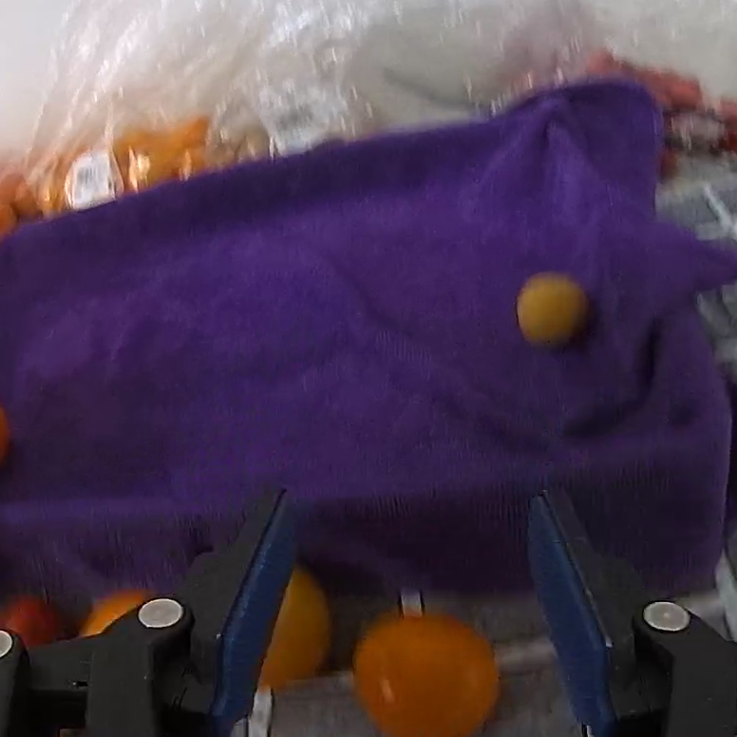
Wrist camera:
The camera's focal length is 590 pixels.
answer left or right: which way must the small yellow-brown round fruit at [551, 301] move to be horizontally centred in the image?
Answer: left
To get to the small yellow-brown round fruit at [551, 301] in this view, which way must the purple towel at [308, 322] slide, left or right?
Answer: right
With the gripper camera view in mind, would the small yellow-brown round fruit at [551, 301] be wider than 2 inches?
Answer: no
